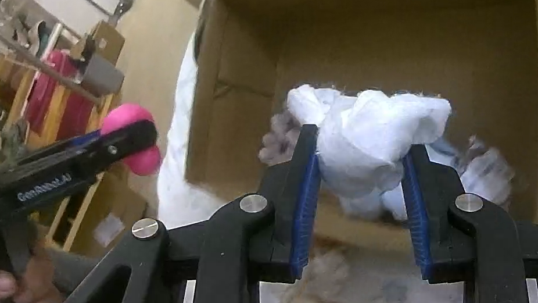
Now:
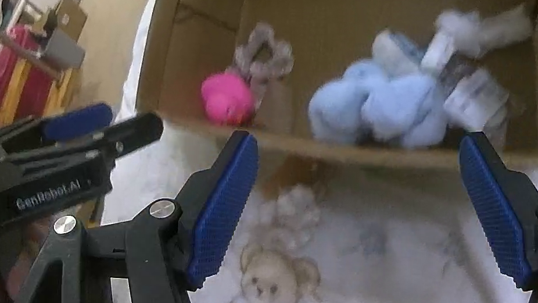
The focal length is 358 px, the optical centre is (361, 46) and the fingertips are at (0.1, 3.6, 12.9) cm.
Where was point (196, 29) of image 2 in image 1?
[234, 102]
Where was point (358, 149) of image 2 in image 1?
[379, 227]
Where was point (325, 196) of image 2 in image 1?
[354, 258]
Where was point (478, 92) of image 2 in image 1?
[487, 171]
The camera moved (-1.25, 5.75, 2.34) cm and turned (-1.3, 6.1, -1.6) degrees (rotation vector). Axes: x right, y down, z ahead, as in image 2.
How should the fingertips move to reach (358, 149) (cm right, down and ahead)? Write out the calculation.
Same point in image 1: (379, 227)
Lens distortion: too large to triangulate
Depth by eye ≈ 17.9 cm
Right of the camera ≈ -0.2 cm
Down from the camera ≈ 5.3 cm
Offset = (right, down, depth) - fingertips = (-0.2, 5.3, 17.9) - (0.1, 3.6, 12.9) = (-0.3, 1.7, 5.0) cm
Between the fingers? no
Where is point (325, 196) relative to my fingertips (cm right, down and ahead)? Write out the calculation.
Same point in image 1: (354, 258)
Lens distortion: too large to triangulate
Depth by eye ≈ 24.2 cm
Right of the camera ≈ -2.7 cm
Down from the camera ≈ 10.9 cm
Offset = (right, down, depth) - fingertips = (-2.7, 10.9, 24.2) - (0.1, 3.6, 12.9) = (-2.8, 7.3, 11.3) cm
Between the fingers? no
